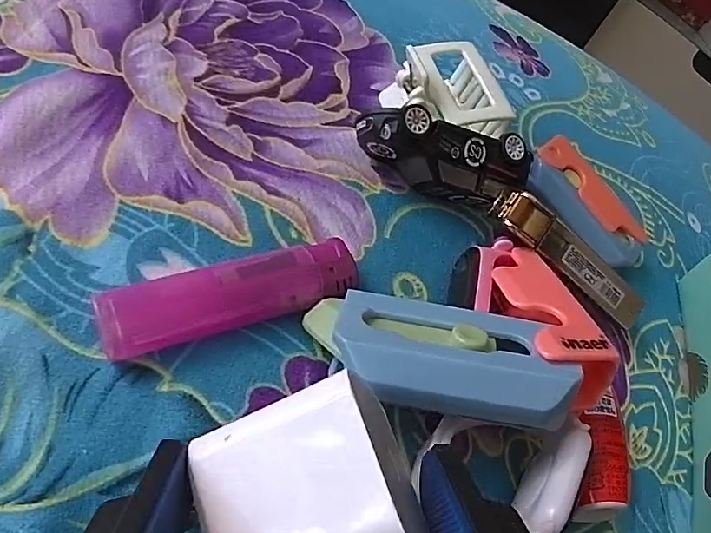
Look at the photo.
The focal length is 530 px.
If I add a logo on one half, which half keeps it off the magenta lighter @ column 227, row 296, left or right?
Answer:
Right
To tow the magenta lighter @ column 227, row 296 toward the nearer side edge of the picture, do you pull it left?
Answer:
Yes
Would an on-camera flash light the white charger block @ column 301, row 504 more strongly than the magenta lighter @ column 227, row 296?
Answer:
Yes
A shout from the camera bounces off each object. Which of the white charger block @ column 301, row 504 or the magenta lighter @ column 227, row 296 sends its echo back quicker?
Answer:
The white charger block
